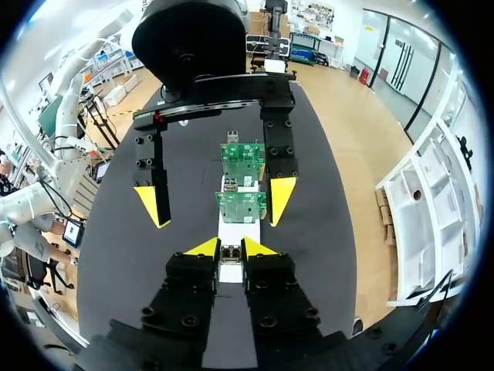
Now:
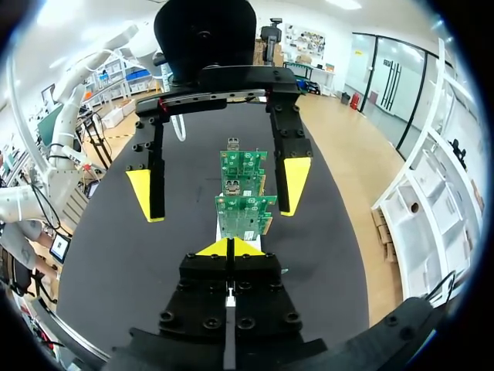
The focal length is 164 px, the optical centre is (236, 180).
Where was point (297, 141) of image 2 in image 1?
[284, 162]
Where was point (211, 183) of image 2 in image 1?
[214, 165]
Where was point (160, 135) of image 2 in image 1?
[159, 148]
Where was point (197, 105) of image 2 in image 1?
[192, 114]
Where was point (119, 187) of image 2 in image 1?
[126, 173]
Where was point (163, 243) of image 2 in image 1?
[171, 225]
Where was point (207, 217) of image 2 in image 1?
[211, 199]
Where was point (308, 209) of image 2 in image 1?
[307, 192]
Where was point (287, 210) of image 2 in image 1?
[271, 221]
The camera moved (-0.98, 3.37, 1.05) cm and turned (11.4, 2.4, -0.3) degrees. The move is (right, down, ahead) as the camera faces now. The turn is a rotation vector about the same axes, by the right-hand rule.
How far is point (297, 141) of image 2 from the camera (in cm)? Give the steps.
In image 1: (284, 162)
Lens distortion: small
Corrected for the turn = (284, 162) rotated by (-11.4, -2.4, 0.3) degrees = (277, 195)
Shift in y = 195 - 141 = 54 px
Pixels from centre = 195 - 180 = 15 px
Depth = (focal length * move down - pixels from centre * move ahead) / shift = (164 * 3.37 - 15 * 1.05) / 54 = (552.68 - 15.75) / 54 = 536.93 / 54 = 9.9 cm
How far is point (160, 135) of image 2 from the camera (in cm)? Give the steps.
In image 1: (159, 148)
Lens distortion: too large to triangulate
Depth: about 11.8 cm
